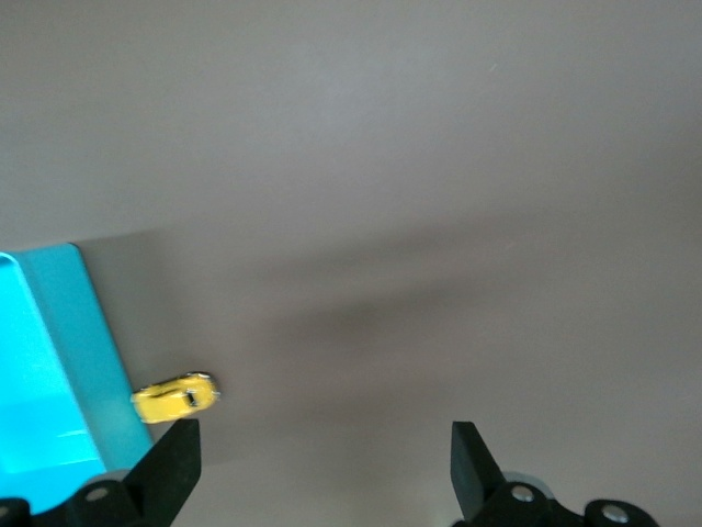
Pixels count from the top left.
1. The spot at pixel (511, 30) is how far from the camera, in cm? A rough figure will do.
It's 44 centimeters away.
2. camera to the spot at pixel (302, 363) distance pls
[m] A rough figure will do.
0.55 meters or so.
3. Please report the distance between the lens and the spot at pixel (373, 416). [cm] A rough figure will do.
Estimated at 57 centimeters.
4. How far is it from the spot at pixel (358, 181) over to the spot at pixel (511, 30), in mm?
Estimated: 224 millimeters.
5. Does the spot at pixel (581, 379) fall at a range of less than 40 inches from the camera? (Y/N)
Y
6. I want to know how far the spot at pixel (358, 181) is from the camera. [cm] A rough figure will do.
It's 49 centimeters away.
